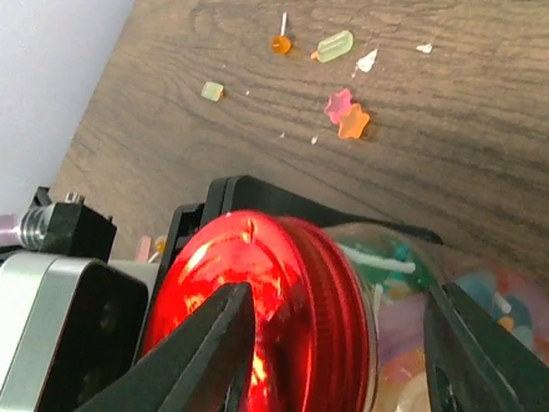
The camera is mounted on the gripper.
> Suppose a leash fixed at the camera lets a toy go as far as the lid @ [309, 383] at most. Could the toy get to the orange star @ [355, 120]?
No.
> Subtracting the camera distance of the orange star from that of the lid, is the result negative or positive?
Negative.
